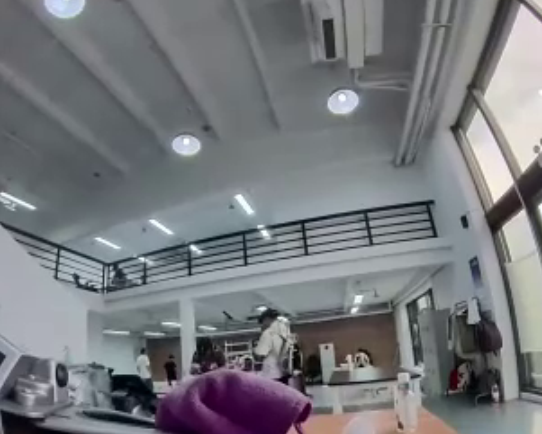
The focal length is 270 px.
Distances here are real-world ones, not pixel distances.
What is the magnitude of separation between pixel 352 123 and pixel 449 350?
14.615 ft

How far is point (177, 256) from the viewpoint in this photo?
5823 millimetres

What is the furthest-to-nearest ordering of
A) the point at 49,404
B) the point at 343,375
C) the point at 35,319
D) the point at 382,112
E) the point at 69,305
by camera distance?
the point at 382,112
the point at 69,305
the point at 35,319
the point at 343,375
the point at 49,404

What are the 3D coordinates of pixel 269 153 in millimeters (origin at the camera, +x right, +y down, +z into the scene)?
(-35, -1215, 5450)

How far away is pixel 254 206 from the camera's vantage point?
5.557 metres

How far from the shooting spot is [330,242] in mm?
4989

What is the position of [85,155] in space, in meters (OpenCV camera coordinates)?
(-3.509, -1.374, 4.908)

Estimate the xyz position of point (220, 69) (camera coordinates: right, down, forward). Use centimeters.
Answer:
(-74.8, -228.8, 421.0)

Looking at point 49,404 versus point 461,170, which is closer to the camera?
point 49,404

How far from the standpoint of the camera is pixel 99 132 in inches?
183.00

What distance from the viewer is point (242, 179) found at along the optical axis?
17.589ft

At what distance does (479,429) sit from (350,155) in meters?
4.875

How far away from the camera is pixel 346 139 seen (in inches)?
213.38

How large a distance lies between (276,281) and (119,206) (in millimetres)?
3613

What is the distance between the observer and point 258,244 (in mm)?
5402

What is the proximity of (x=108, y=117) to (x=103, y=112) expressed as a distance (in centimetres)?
13.8

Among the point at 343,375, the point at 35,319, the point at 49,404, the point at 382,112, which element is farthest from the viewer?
the point at 382,112

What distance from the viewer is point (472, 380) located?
2952 mm

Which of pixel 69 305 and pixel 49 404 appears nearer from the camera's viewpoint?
pixel 49 404

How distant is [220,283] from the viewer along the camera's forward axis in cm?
512.7

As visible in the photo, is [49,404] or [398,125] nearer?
[49,404]

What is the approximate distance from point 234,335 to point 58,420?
5649mm

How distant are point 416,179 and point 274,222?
9.628 feet
